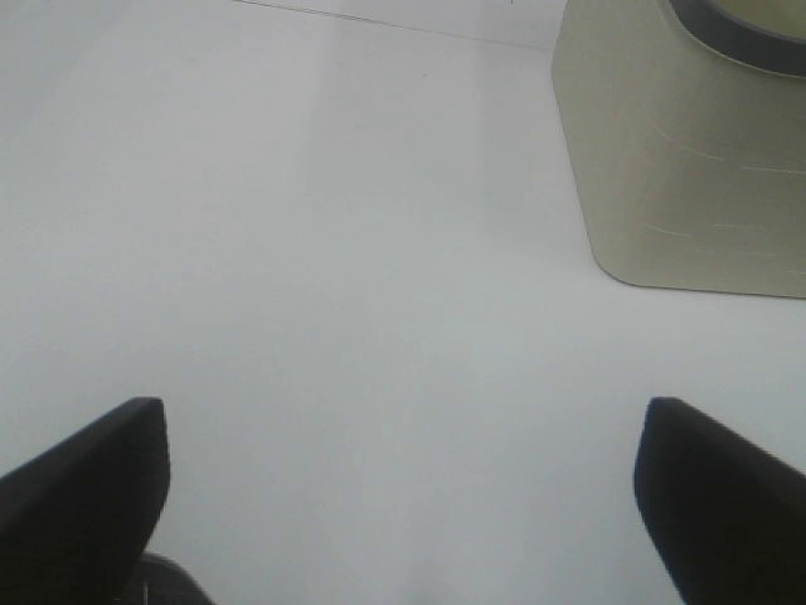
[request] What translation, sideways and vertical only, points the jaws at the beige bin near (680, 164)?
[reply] Right: 0.172 metres, up: 0.002 metres.
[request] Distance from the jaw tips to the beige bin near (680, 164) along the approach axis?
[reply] About 0.276 metres.
